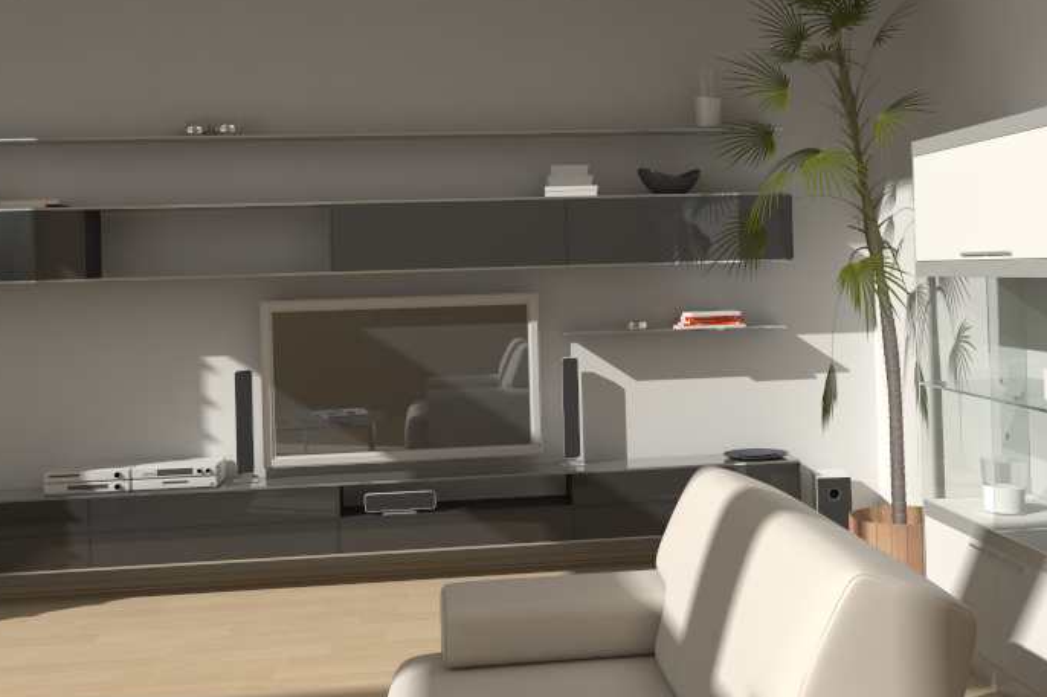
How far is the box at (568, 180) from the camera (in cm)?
608.4
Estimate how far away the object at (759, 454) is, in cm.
615.8
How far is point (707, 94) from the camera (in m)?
6.154
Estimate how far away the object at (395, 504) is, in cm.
585.3
